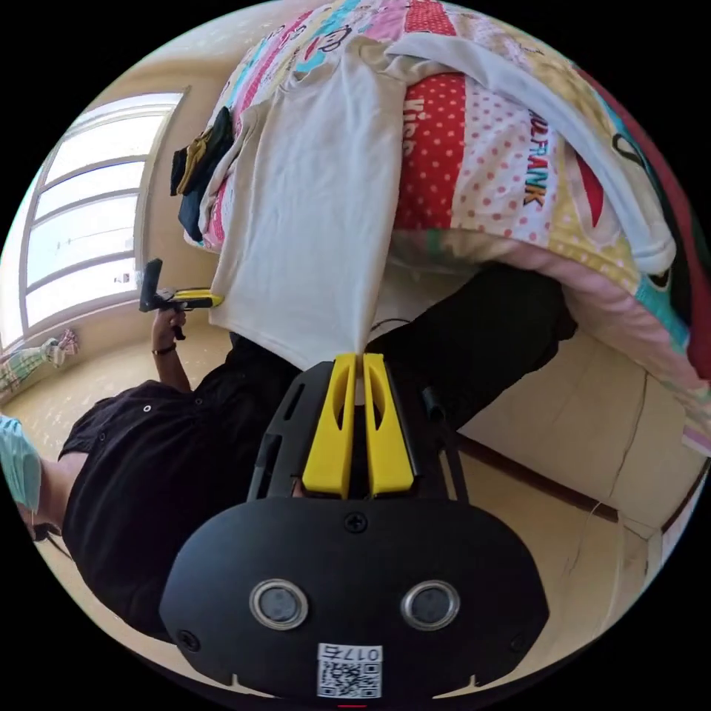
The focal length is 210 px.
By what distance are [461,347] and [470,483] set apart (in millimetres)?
996

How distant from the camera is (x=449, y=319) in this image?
10.31 inches

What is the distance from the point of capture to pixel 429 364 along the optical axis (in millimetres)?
284

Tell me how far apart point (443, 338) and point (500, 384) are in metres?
0.102

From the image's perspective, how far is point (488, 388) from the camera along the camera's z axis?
24.8 centimetres

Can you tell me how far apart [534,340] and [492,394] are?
0.093 meters

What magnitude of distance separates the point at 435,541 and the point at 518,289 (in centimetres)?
27.7

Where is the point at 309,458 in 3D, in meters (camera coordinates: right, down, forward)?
(-0.016, 0.032, 0.065)

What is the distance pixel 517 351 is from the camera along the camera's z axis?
0.706 feet

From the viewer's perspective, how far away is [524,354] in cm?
21.2

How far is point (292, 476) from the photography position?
6.1 cm

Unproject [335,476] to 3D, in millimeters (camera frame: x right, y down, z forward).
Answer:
(-6, 36, 60)

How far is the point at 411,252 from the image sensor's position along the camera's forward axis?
28.1 centimetres

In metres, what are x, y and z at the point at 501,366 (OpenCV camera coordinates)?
(0.191, 0.004, 0.232)

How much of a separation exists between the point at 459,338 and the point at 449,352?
0.074 feet

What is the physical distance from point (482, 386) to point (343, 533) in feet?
0.896

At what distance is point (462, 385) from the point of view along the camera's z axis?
0.262 metres

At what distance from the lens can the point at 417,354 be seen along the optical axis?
294 millimetres
